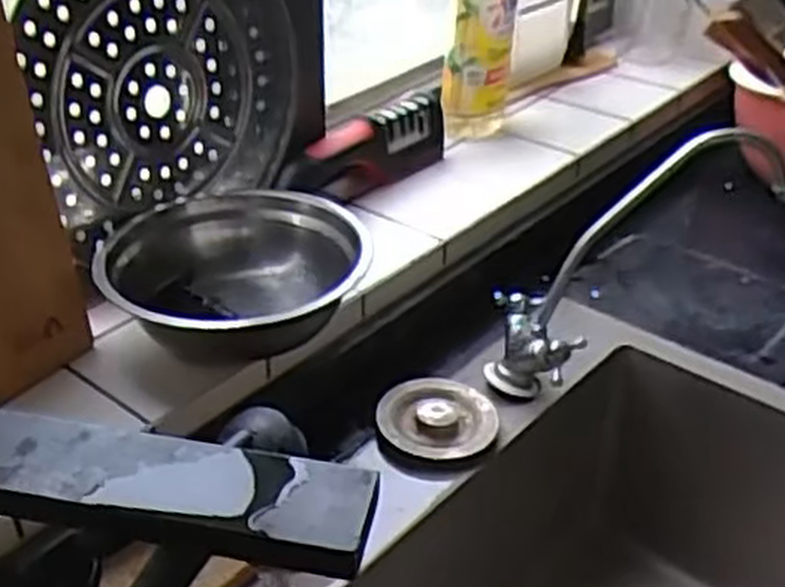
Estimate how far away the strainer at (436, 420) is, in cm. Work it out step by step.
Edge pixels: (374, 420), (500, 421)
Physical size ≈ 9.1 cm
Size in pixels = √((500 - 374)² + (421 - 420)²) = 126 px
Focal length ≈ 950 px
Depth = focal length × physical size / size in pixels = 950 × 9.1 / 126 = 68.6 cm
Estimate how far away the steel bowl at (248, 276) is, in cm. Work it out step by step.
Edge pixels: (93, 283), (372, 248)
Physical size ≈ 19.5 cm
Size in pixels = √((372 - 93)² + (283 - 248)²) = 281 px
Depth = focal length × physical size / size in pixels = 950 × 19.5 / 281 = 65.9 cm
